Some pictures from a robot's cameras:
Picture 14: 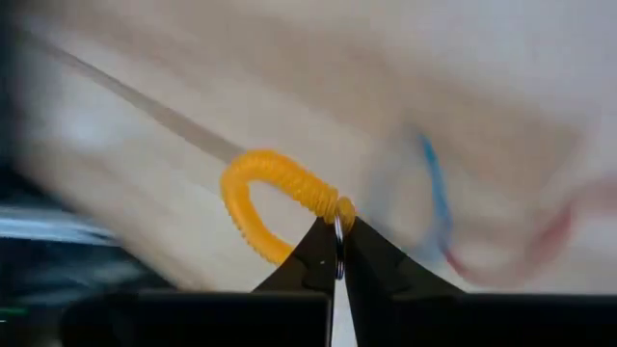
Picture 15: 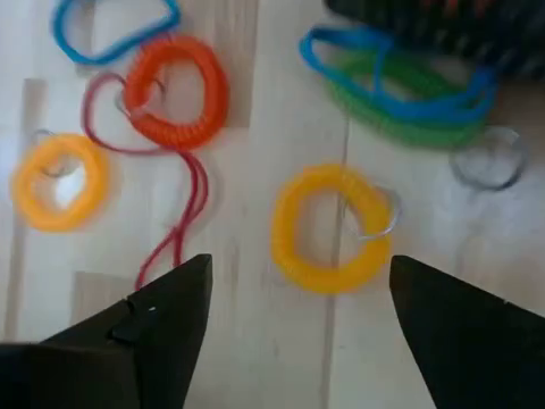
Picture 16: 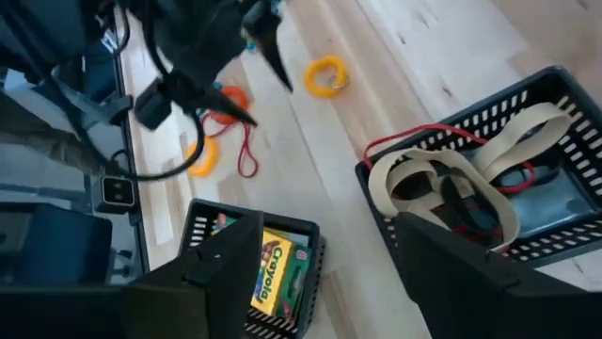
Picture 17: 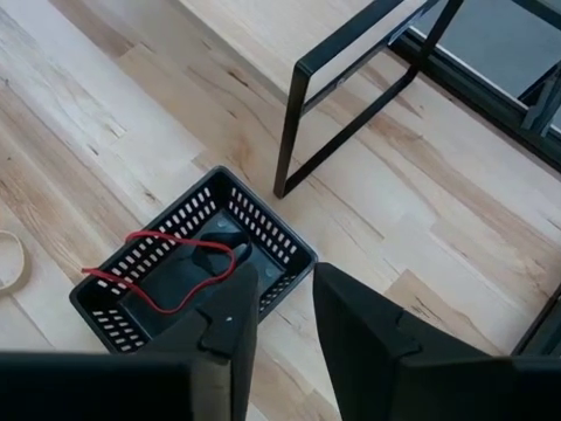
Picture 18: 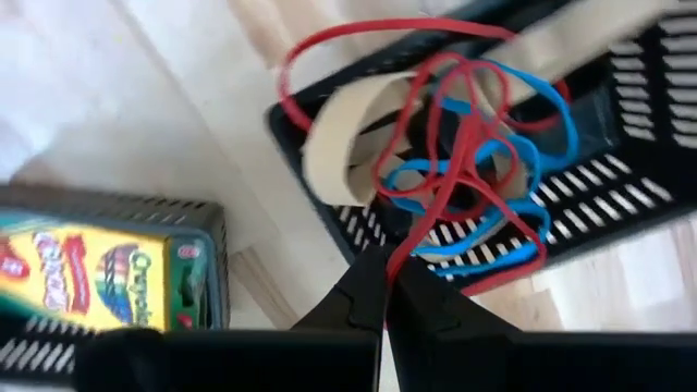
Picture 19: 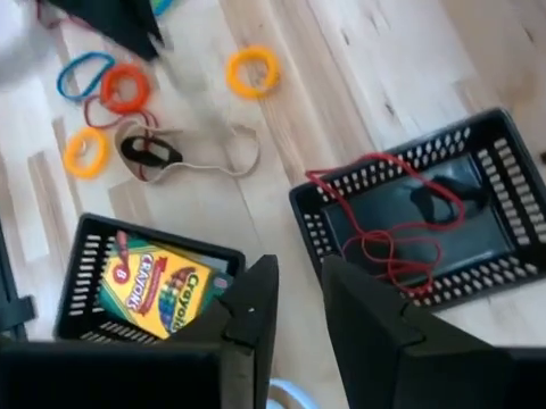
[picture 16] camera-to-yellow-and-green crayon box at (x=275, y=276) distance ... 285 millimetres.
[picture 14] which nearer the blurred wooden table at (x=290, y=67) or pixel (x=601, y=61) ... Pixel (x=601, y=61).
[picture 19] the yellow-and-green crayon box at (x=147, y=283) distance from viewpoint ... 315 millimetres.
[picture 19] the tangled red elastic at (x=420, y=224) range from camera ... 295 millimetres.
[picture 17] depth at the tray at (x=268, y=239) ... 326 millimetres.
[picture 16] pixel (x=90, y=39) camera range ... 173 millimetres.
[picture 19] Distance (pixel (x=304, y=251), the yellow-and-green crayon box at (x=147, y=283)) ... 138 millimetres.
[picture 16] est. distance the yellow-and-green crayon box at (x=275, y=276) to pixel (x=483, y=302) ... 243 millimetres.
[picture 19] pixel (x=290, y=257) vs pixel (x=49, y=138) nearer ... Pixel (x=290, y=257).
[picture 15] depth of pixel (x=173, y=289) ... 80 millimetres.
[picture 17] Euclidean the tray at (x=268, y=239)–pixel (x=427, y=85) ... 247 millimetres.
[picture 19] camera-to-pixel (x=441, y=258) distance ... 291 millimetres.
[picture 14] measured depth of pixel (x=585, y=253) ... 141 millimetres.
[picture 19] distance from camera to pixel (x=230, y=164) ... 344 millimetres.
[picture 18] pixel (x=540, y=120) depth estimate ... 159 millimetres.
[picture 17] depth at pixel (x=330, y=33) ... 242 millimetres.
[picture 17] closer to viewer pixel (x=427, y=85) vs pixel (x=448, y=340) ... Pixel (x=448, y=340).
